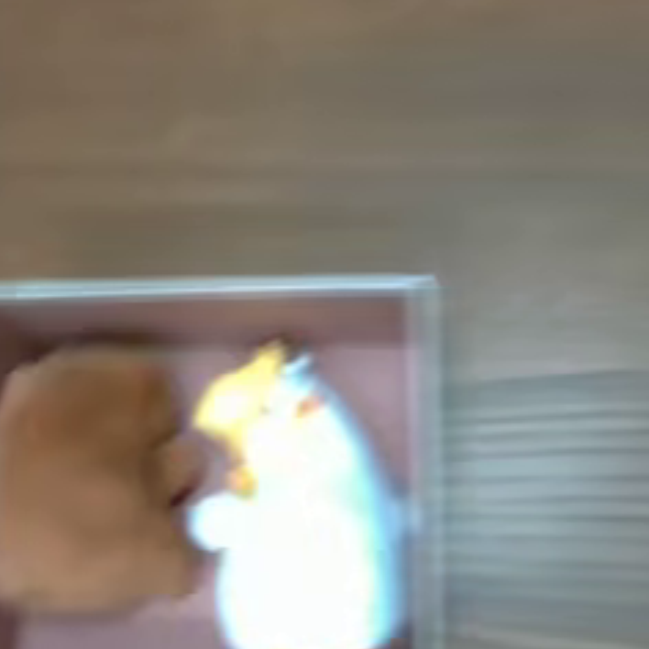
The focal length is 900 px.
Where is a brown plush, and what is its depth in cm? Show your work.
Position in the image: (92, 466)
Edges: (90, 347), (90, 611)
Size in the image = 611 − 347 = 264 px
True size ≈ 10.3 cm
Depth = focal length × true size / size in the image = 900 × 10.3 / 264 = 35.1 cm
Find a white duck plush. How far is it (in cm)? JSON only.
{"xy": [306, 523], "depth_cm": 33.0}
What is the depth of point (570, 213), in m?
0.417
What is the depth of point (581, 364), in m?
0.398
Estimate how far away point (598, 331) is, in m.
0.400
